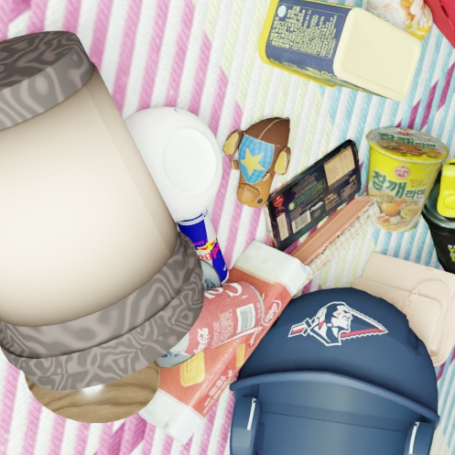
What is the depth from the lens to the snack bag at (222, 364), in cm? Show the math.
Edge pixels: (285, 253), (157, 428)
Real size across the view ≈ 22.7 cm
Size in the image = √((285 − 157)² + (428 − 253)²) = 217 px
Focal length ≈ 840 px
Depth = focal length × real size ÷ size in the image = 840 × 22.7 ÷ 217 = 87.9 cm
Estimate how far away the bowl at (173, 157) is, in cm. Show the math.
Edge pixels: (151, 107), (205, 213)
Real size across the view ≈ 10.6 cm
Size in the image = √((205 − 151)² + (213 − 107)²) = 119 px
Depth = focal length × real size ÷ size in the image = 840 × 10.6 ÷ 119 = 74.8 cm
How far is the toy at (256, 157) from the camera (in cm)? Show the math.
Edge pixels: (259, 120), (258, 207)
Real size across the view ≈ 9.1 cm
Size in the image = √((259 − 258)² + (207 − 120)²) = 87 px
Depth = focal length × real size ÷ size in the image = 840 × 9.1 ÷ 87 = 87.9 cm
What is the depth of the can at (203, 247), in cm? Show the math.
Edge pixels: (194, 217), (220, 283)
Real size across the view ≈ 7.1 cm
Size in the image = √((220 − 194)² + (283 − 217)²) = 71 px
Depth = focal length × real size ÷ size in the image = 840 × 7.1 ÷ 71 = 84.0 cm
